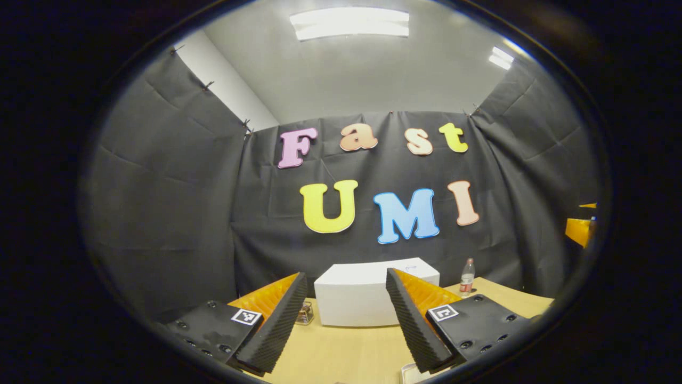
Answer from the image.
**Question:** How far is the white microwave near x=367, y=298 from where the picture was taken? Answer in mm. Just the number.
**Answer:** 486

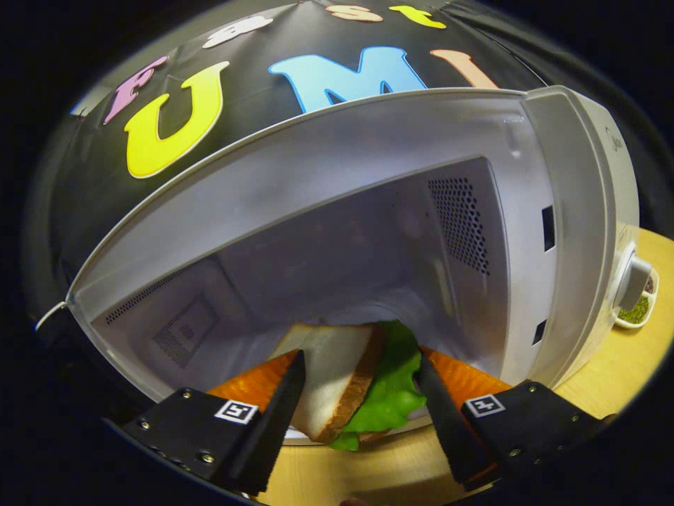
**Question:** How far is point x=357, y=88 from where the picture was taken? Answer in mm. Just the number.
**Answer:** 346

